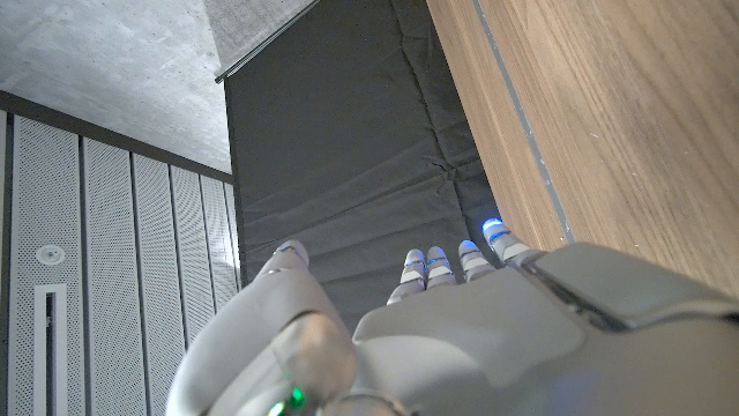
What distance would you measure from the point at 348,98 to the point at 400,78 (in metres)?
0.179

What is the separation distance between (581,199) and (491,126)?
234 mm

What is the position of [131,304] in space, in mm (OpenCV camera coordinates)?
(-1094, 350, 1168)

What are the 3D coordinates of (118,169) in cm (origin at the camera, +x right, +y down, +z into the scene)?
(-124.9, -23.5, 126.6)

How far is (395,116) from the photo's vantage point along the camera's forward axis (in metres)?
0.757

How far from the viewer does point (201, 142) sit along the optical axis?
1.541 m

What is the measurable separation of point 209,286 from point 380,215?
4.505 feet

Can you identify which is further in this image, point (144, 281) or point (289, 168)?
point (144, 281)

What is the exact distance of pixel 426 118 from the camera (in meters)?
0.713

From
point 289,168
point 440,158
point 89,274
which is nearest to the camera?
point 440,158

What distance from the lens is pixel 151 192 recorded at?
1.393 metres

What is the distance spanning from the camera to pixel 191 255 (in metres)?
1.519

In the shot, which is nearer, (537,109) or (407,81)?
(537,109)

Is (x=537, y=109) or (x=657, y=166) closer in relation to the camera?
(x=657, y=166)

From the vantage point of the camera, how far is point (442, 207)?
0.675 metres

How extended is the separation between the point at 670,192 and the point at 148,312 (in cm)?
169.2

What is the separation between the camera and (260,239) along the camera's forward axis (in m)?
0.913

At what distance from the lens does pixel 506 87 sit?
33.1 centimetres

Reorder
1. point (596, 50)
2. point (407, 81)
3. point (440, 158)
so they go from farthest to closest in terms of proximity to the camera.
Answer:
1. point (407, 81)
2. point (440, 158)
3. point (596, 50)

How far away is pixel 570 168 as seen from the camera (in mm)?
242

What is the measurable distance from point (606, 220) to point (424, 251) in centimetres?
48.5

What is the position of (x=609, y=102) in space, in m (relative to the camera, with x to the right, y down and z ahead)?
(0.163, -0.075, 0.175)

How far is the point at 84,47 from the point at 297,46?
0.731m
